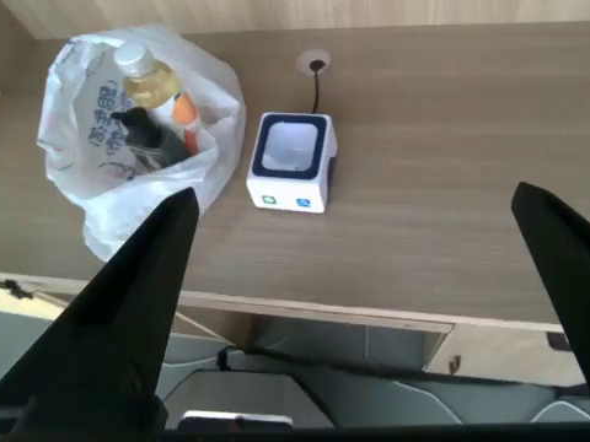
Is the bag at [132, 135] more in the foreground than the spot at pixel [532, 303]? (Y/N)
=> N
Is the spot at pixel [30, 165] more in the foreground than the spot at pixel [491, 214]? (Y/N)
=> N
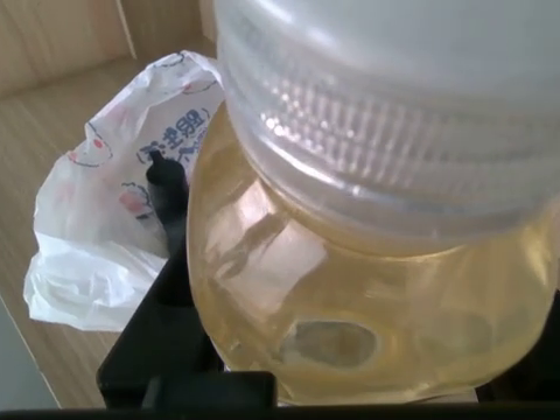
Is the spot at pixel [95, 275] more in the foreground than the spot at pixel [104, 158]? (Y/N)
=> Y
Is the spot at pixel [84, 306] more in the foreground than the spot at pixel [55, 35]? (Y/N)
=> Y
